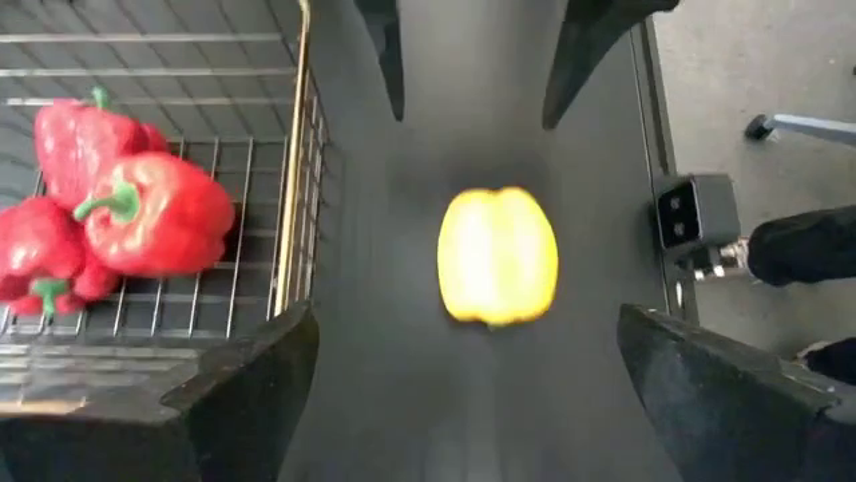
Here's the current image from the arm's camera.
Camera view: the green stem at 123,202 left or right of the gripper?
left
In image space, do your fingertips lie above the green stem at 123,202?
Nope
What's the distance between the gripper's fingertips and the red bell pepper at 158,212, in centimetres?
22.4
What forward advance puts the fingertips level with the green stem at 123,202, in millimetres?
146
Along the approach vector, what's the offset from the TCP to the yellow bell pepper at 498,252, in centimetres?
14.0
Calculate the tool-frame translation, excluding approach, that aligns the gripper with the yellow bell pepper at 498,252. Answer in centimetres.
right 2.8; down 3.5
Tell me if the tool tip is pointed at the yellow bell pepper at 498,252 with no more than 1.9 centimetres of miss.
Nope
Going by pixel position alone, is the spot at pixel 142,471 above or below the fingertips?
Below
